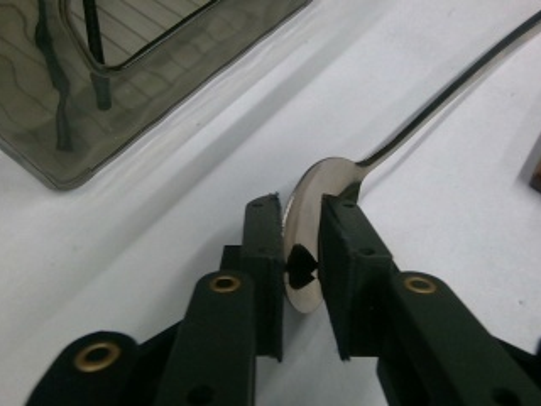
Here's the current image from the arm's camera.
**Question:** What is the direct line distance between the spot at <139, 82> and the spot at <469, 374>? Report lengths in mm.
**Answer:** 119

**Question:** What is the direct line distance between the spot at <540, 36> and the spot at <487, 227>? Report lengths in mm.
**Answer:** 101

**Question:** What is the direct line distance between the spot at <120, 173> and the spot at <396, 322>? Report lengths in mm.
**Answer:** 109

**Question:** Is the spot at <396, 322> nearer the camera than the spot at <139, 82> is? Return a boolean.
**Answer:** true

**Question:** Need depth of the spot at <469, 374> from the camera. Report lengths in mm.
**Answer:** 48

**Question:** Could you figure out which of the spot at <540, 36> and the spot at <120, 173> is farther away?
**Answer:** spot at <540, 36>

**Question:** What distance is the spot at <487, 227> from the camera at? Report lengths in mm.
**Answer:** 123

